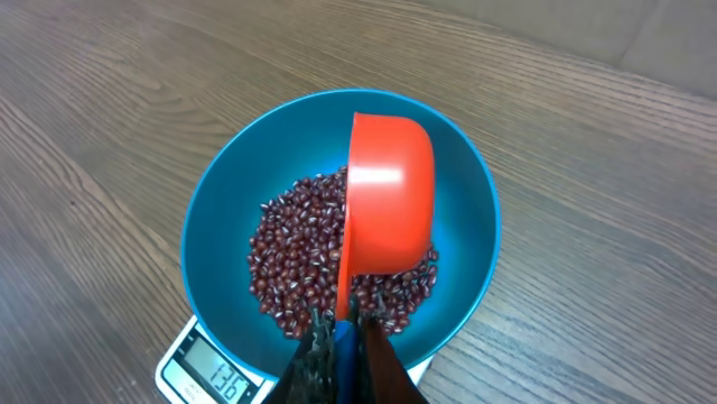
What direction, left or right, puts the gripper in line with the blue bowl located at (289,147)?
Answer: Left.
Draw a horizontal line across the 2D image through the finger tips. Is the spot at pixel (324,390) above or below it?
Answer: Below.
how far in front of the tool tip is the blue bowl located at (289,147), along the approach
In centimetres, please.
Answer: Approx. 16.9 centimetres.
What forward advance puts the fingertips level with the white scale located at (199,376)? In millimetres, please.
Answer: Approx. 101 millimetres.
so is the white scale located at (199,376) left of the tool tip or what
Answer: Yes.
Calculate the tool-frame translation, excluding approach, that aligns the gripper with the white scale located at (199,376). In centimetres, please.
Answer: 10.7 centimetres to the left, 14.0 centimetres down.
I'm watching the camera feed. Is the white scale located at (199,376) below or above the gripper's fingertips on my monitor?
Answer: Below.
